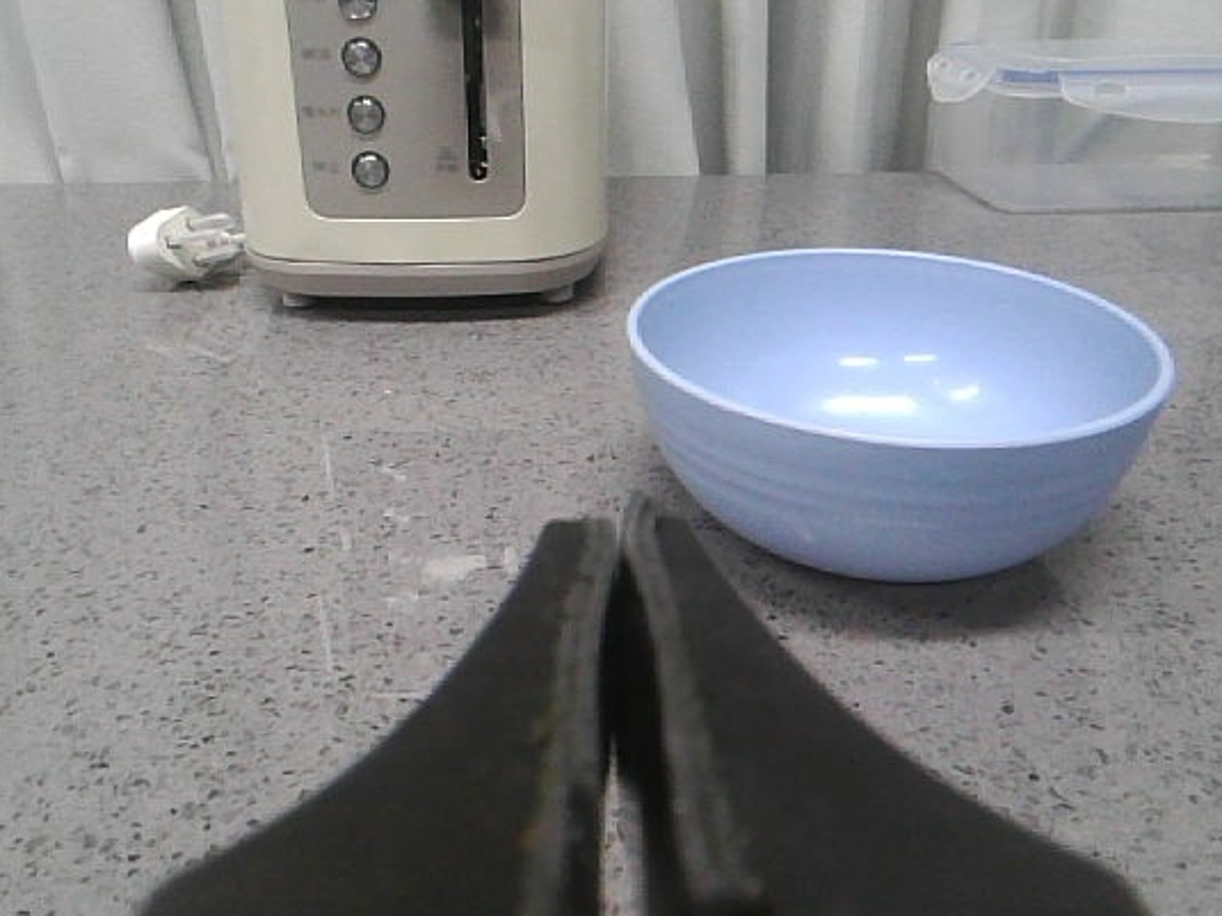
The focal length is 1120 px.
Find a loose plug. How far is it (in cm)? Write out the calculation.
Position in the image: (186, 240)
Edges: (186, 206), (186, 282)
Span in the image = 282 - 206 = 76 px
Physical span ≈ 3.3 cm
Distance from the camera = focal length × physical span / span in the image = 1120 × 3.3 / 76 = 48.6 cm
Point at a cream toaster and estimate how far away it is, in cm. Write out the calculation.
Position in the image: (412, 65)
Edges: (229, 70), (604, 70)
Span in the image = 604 - 229 = 375 px
Physical span ≈ 14.0 cm
Distance from the camera = focal length × physical span / span in the image = 1120 × 14.0 / 375 = 41.8 cm
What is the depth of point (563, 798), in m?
0.068
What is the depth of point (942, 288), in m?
0.345
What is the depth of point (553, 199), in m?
0.437
